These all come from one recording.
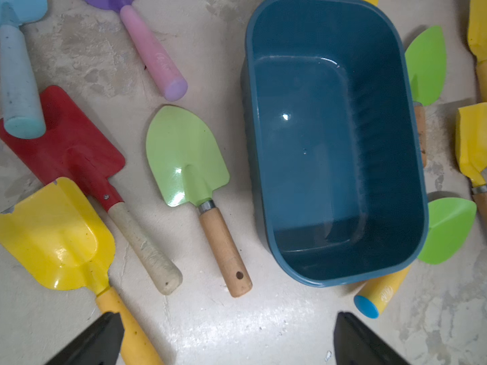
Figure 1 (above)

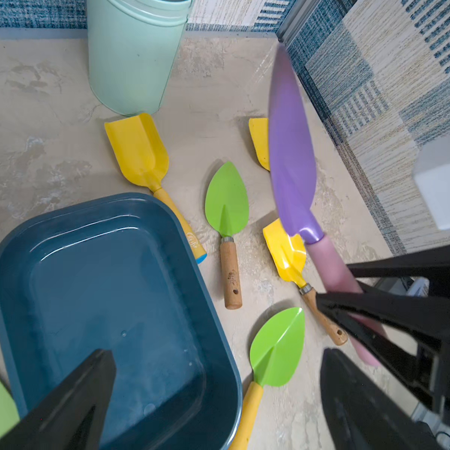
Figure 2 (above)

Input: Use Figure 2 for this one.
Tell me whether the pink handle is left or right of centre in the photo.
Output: Right
